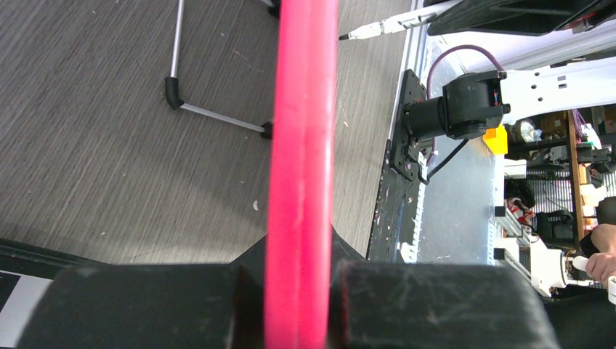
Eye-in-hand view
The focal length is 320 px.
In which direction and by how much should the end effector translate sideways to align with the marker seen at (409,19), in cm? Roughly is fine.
Maybe 7 cm to the right.
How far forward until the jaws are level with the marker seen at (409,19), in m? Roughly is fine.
Roughly 0.13 m ahead of the tips.
